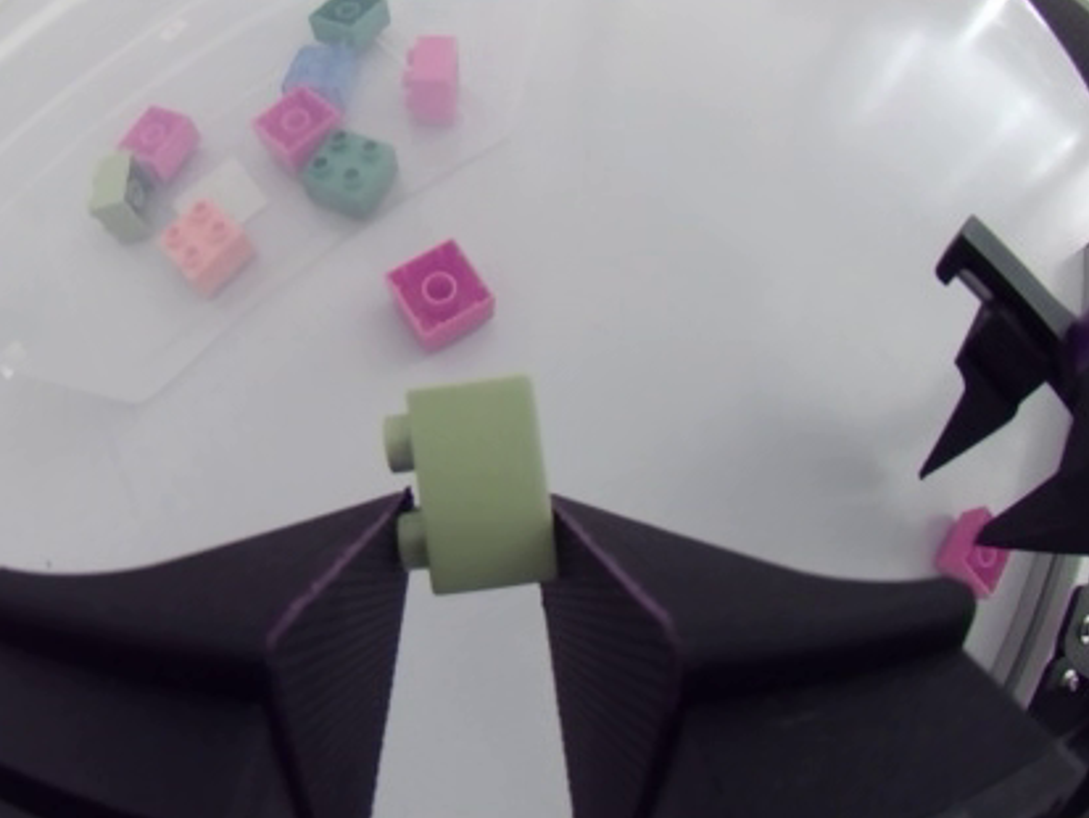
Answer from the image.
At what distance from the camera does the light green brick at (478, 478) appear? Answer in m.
0.091 m
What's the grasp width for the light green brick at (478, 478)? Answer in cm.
2.0 cm
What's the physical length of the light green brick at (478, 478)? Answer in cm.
3.3 cm
